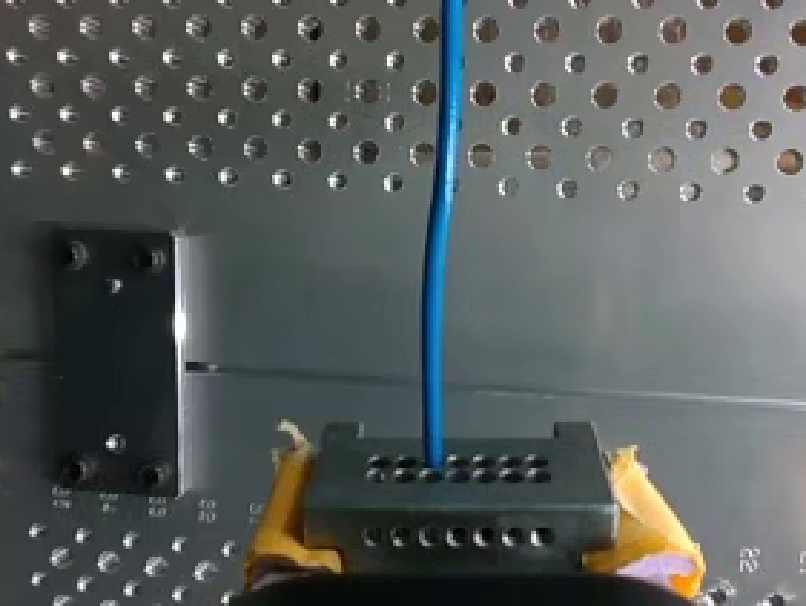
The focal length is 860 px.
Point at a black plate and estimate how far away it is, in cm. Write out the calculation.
Location: (121, 354)
Endpoints: (108, 231), (108, 489)
Size in the image = 489 − 231 = 258 px
Actual size ≈ 9.8 cm
Distance from the camera = focal length × actual size ÷ size in the image = 860 × 9.8 ÷ 258 = 32.7 cm
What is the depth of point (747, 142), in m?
0.28
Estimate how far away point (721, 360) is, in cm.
29.4
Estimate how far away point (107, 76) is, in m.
0.31
